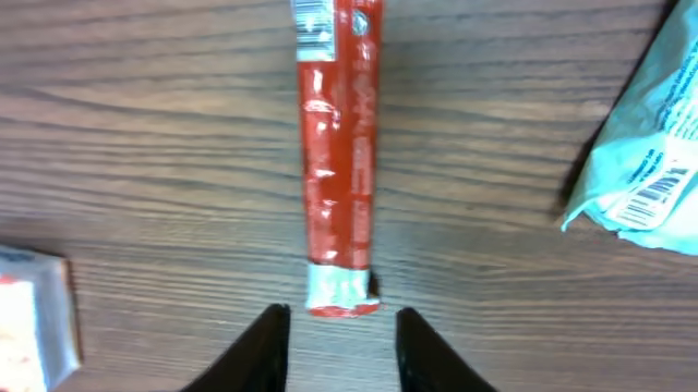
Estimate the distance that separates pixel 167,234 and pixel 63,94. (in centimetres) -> 7.4cm.
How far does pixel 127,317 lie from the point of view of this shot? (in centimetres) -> 19.0cm.
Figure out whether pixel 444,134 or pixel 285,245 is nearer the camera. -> Pixel 444,134.
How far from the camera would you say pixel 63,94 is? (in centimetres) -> 14.9cm.
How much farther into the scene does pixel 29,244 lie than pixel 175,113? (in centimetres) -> 3.1cm.
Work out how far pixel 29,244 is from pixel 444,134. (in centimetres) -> 21.0cm.
